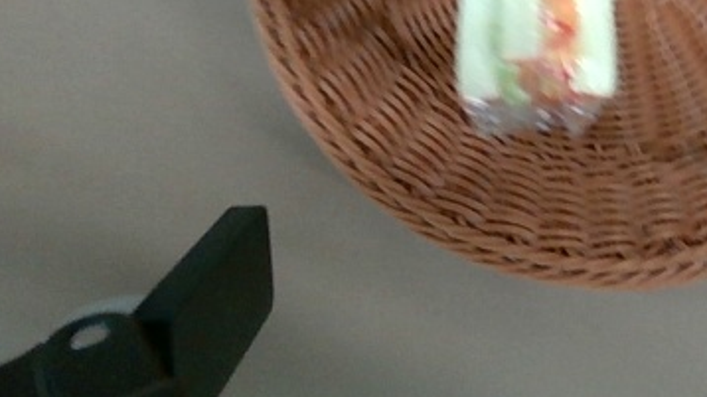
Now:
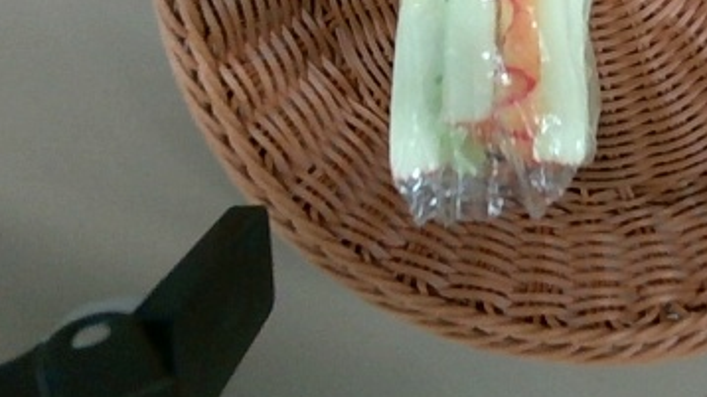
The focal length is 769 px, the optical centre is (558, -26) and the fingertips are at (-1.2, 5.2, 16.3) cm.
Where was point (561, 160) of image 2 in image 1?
[594, 93]
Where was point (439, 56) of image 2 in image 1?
[495, 9]
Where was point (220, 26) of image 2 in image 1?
out of view
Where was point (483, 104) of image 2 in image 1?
[533, 45]
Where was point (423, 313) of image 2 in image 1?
[462, 241]
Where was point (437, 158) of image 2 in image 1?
[495, 87]
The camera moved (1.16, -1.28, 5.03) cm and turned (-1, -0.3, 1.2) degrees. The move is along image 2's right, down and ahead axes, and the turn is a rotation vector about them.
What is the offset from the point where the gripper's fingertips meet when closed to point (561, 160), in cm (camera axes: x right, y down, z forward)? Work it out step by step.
Match in image 1: (594, 93)
Lens distortion: small
With the camera's turn undone = (594, 93) rotated by (1, 0.3, -1.2) degrees = (600, 79)
Shift in y = 79 - 160 = -81 px
Pixels from centre = 79 - (-26) = 105 px
Depth = (focal length * move down - pixels from centre * move ahead) / shift = (769 * (-1.28) - 105 * 5.03) / (-81) = (-984.32 - 528.15) / (-81) = -1512.47 / (-81) = 18.7 cm
Right of the camera = (x - centre x) * depth / focal length = (561 - 558) * 18.7 / 769 = 0.1 cm
Down from the camera = (y - centre y) * depth / focal length = (160 - (-26)) * 18.7 / 769 = 4.5 cm
Offset = (right, down, depth) - fingertips = (0.1, 4.5, 18.7) - (-1.2, 5.2, 16.3) = (1.3, -0.7, 2.4) cm
Is that point where the fingertips would close? no
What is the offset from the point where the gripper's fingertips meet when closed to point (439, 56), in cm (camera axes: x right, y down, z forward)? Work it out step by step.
Match in image 1: (495, 9)
Lens distortion: small
With the camera's turn undone = (495, 9) rotated by (1, 0.3, -1.2) degrees = (500, -3)
Shift in x = 500 - 439 = 61 px
Pixels from centre = 500 - 558 = -58 px
Depth = (focal length * move right - pixels from centre * move ahead) / shift = (769 * 1.16 - (-58) * 5.03) / 61 = (892.04 - (-291.74)) / 61 = 1183.78 / 61 = 19.4 cm
Right of the camera = (x - centre x) * depth / focal length = (439 - 558) * 19.4 / 769 = -3.0 cm
Down from the camera = (y - centre y) * depth / focal length = (56 - (-26)) * 19.4 / 769 = 2.1 cm
Offset = (right, down, depth) - fingertips = (-3.0, 2.1, 19.4) - (-1.2, 5.2, 16.3) = (-1.8, -3.1, 3.1) cm
Is that point where the fingertips would close? no
